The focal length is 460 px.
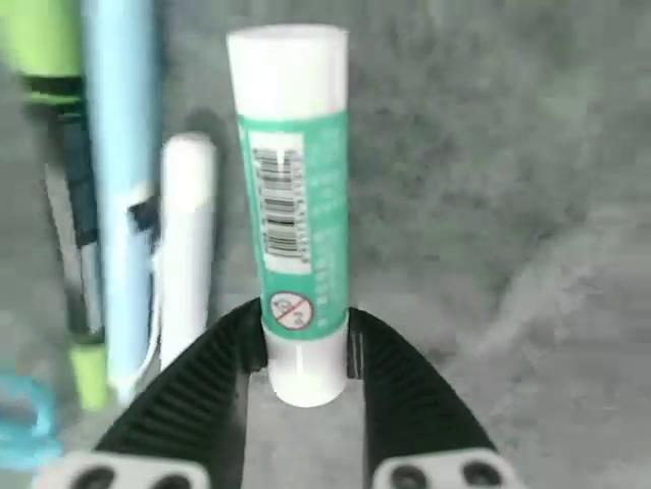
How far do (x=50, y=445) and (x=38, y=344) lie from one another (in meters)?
0.042

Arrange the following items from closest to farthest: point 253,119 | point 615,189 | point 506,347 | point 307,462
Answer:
point 253,119, point 615,189, point 506,347, point 307,462

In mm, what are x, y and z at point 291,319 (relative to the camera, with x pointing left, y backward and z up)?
(8, -110, -18)

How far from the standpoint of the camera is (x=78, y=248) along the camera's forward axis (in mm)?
119

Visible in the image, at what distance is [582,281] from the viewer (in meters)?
0.125

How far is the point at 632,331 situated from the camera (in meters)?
0.133

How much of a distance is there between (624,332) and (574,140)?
6.4 cm

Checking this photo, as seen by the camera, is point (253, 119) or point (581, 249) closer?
point (253, 119)

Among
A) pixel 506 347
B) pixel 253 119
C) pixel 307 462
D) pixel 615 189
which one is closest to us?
pixel 253 119

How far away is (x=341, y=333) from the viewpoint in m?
0.118

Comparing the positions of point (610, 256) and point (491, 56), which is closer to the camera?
point (491, 56)

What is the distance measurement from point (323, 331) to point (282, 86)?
0.059 m

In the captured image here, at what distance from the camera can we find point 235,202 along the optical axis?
11.8 centimetres

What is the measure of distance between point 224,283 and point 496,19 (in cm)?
9.3

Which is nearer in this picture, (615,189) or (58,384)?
(615,189)

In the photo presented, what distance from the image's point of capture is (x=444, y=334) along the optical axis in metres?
0.136

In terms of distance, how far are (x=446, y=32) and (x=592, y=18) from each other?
0.097 feet

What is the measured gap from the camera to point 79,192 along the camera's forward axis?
0.368 ft

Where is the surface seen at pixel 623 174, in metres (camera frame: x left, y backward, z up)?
(-0.072, -0.110, 0.017)

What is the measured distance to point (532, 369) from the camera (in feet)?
0.462

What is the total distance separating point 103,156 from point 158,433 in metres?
0.062

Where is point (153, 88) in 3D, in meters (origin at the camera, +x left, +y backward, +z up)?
(0.038, -0.103, 0.035)

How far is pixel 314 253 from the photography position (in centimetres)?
10.0
